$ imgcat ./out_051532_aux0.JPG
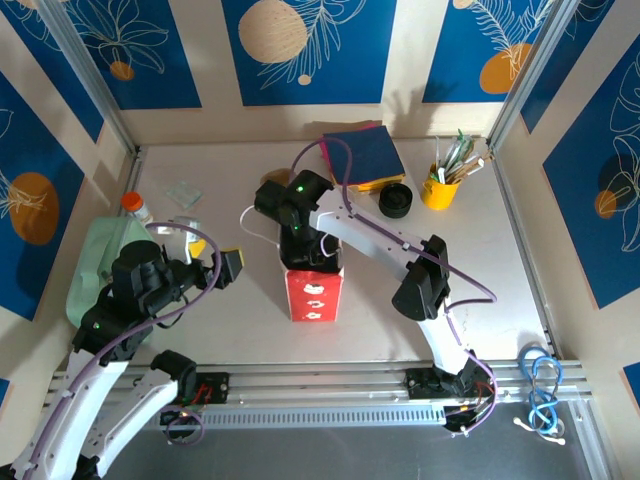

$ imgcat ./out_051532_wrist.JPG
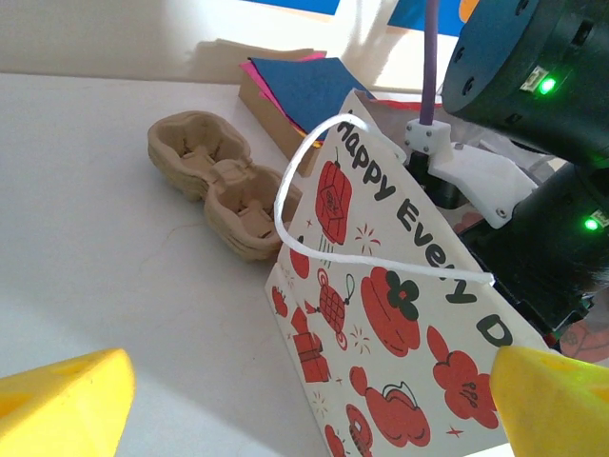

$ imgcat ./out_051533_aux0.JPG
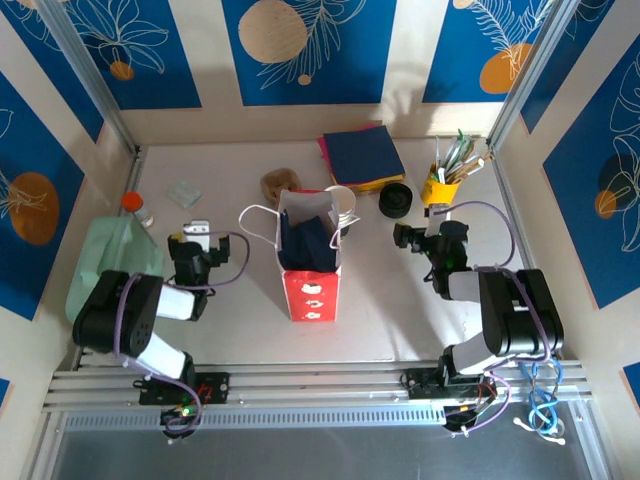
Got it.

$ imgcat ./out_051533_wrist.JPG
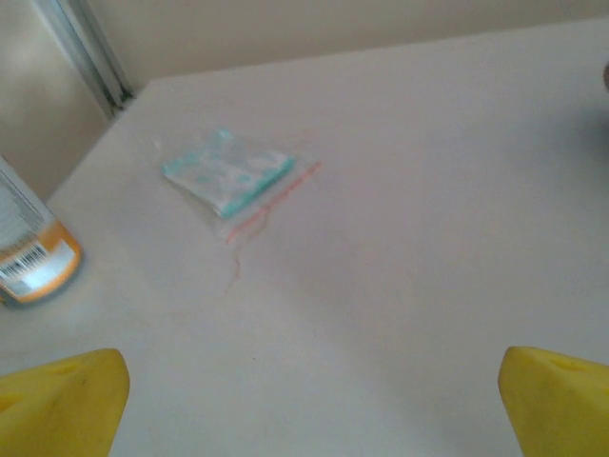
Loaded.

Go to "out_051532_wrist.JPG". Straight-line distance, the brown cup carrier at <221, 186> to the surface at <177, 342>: 6.7 inches.
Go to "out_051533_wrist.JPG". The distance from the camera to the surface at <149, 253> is 9.3 inches.
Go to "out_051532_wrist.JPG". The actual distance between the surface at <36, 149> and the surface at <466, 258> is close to 19.3 inches.
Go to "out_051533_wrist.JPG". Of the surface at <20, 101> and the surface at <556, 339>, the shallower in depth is the surface at <556, 339>.
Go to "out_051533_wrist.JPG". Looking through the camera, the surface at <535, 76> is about 12.1 inches away.
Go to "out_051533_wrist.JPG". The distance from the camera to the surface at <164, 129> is 14.0 inches.
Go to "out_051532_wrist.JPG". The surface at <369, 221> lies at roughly 9.1 inches from the camera.
